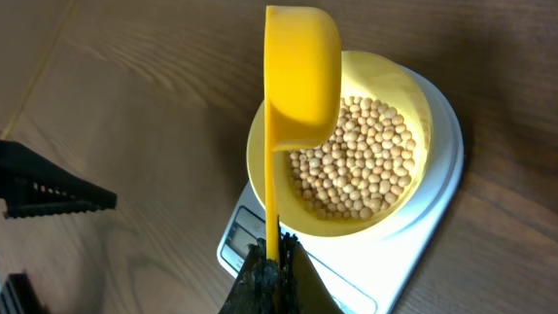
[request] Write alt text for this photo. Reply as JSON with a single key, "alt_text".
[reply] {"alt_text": "A gripper holds a yellow scoop over a bowl of small round beige pieces, which sits on a white scale on a wooden surface."}
[request] How far away does the spot at 515,296 sit from the point where this was shot? No need to be exact. Tell me briefly.
[reply] It's roughly 198 mm from the lens.
[request] whats closer to the camera the spot at 198,261 or the spot at 439,305
Tell me briefly.
[reply] The spot at 439,305 is closest.
[request] In this picture, how far from the camera is the spot at 199,235? No need to be exact. Tell me briefly.
[reply] Somewhere near 336 mm.
[request] Which one's nearer, the spot at 166,108 or the bright yellow scoop @ 298,66? Tell me briefly.
[reply] I'd say the bright yellow scoop @ 298,66.
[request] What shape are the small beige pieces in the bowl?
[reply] Small and round, like little balls
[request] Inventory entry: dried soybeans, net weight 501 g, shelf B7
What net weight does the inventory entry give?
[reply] 501 g
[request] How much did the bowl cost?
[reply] The photo can't show what the bowl cost.
